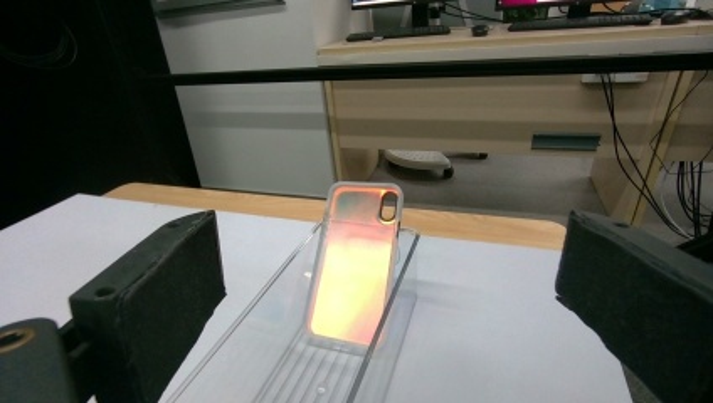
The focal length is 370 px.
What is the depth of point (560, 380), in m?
0.265
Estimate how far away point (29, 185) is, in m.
1.315
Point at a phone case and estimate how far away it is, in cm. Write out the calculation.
Pixel: (352, 276)
Edge pixels: (341, 339), (370, 184)
Apparent size = sqrt((370 - 341)^2 + (339 - 184)^2) = 158 px
True size: about 14.3 cm
Depth = focal length * true size / apparent size = 370 * 14.3 / 158 = 33.5 cm
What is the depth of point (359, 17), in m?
1.854
